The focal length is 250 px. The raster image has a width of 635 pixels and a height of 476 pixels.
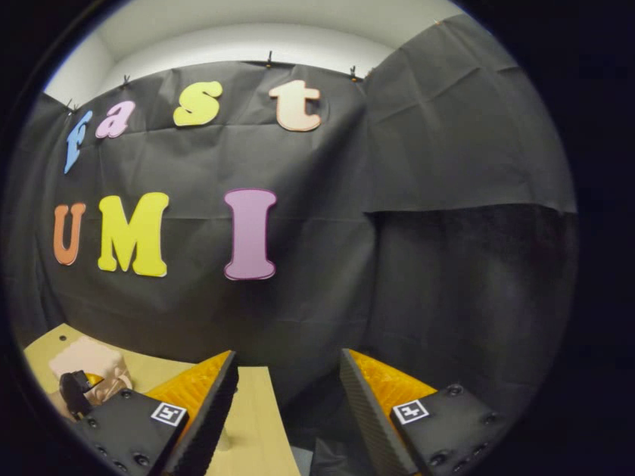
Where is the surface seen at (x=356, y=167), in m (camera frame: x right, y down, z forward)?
(0.159, -0.316, 0.941)

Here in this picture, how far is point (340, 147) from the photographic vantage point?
921 mm

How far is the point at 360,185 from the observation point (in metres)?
0.937

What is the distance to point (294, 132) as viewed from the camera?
0.871 m

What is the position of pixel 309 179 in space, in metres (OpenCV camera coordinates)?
(-0.022, -0.234, 0.857)

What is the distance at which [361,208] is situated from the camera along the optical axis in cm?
92.8

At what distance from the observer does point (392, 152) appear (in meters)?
0.851

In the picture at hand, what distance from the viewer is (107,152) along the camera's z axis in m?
0.695

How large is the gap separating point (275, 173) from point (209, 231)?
318mm

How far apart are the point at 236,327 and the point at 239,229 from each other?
377mm

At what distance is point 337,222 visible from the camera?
89.7 cm

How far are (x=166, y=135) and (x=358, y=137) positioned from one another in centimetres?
77.6

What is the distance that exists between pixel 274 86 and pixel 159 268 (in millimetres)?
948

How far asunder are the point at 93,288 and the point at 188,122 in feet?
2.705

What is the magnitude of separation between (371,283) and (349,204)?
0.347m

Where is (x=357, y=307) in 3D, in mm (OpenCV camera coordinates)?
(157, 291, 897)

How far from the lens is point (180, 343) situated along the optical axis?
2.321ft

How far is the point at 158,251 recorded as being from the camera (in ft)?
2.385
